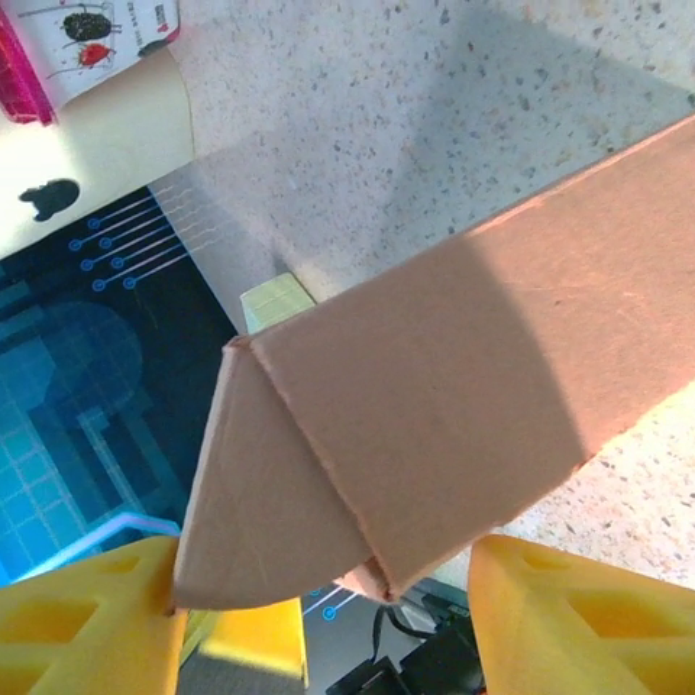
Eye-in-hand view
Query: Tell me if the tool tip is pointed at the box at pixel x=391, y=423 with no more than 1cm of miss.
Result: No.
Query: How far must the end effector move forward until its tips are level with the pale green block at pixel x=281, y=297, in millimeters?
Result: The gripper's remaining advance to be level with the pale green block at pixel x=281, y=297 is 301mm.
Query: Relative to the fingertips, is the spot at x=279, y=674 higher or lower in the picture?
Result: In the picture, the spot at x=279, y=674 appears lower than the fingertips.
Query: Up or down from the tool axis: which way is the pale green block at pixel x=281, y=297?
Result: To aim directly at the pale green block at pixel x=281, y=297, the end effector must shift, in its own frame, down.
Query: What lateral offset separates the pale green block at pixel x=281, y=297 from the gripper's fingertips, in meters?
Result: Measured sideways from the fingers, the position of the pale green block at pixel x=281, y=297 is 0.030m left.
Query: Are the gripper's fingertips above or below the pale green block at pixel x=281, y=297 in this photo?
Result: In the photo, the gripper's fingertips are below the pale green block at pixel x=281, y=297.
